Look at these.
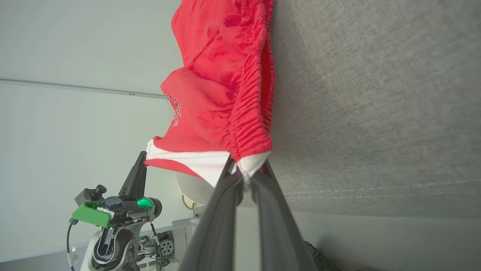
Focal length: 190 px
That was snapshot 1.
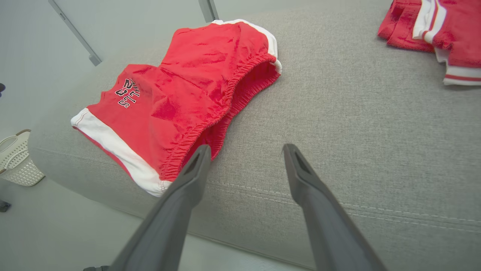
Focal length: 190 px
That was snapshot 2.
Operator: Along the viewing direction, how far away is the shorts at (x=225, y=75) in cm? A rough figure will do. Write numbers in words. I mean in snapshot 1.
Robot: Sixteen centimetres
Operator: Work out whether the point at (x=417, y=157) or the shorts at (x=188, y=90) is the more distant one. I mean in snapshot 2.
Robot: The shorts at (x=188, y=90)
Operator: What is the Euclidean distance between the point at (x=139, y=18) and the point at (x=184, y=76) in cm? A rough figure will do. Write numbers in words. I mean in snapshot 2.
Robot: Eighty-nine centimetres
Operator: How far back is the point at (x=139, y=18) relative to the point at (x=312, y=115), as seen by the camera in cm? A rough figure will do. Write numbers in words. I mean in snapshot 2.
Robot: Sixty-nine centimetres
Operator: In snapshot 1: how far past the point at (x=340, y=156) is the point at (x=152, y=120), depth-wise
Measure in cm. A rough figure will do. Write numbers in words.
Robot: One hundred twenty-three centimetres
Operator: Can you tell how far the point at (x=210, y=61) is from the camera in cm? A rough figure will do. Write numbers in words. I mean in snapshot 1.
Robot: Eighteen centimetres
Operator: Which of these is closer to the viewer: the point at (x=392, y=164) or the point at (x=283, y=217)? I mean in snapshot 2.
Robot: The point at (x=392, y=164)
